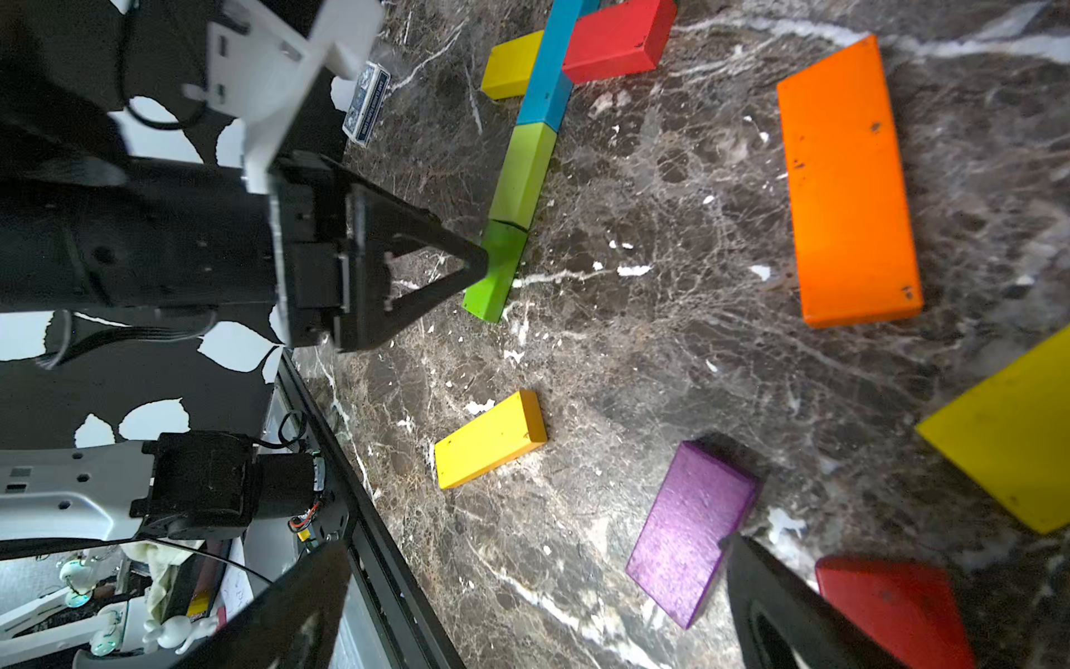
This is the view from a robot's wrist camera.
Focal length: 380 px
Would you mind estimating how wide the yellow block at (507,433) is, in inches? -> 1.3 in
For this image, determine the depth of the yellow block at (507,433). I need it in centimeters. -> 21.7 cm
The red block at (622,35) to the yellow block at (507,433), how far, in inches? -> 8.4 in
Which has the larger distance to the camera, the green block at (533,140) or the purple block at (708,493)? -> The green block
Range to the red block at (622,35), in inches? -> 7.9 in
